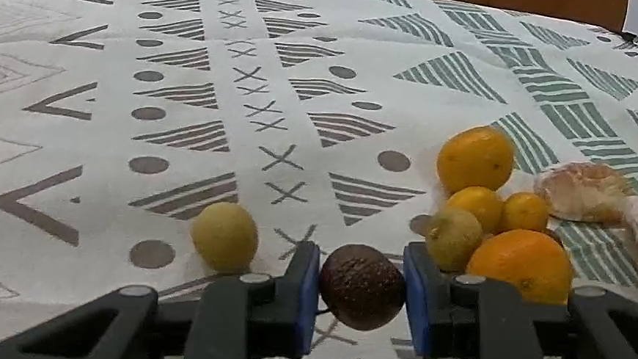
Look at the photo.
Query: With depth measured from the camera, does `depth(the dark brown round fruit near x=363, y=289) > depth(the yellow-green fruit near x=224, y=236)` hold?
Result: No.
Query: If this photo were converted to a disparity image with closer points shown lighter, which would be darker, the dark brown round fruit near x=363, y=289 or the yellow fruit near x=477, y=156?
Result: The yellow fruit.
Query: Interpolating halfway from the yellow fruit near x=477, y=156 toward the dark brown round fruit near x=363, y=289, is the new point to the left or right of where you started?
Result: Left.
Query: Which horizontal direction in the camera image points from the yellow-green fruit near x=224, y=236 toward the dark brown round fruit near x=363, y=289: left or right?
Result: Right.
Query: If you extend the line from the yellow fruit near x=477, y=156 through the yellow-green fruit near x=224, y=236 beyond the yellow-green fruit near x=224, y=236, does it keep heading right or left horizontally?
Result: Left.
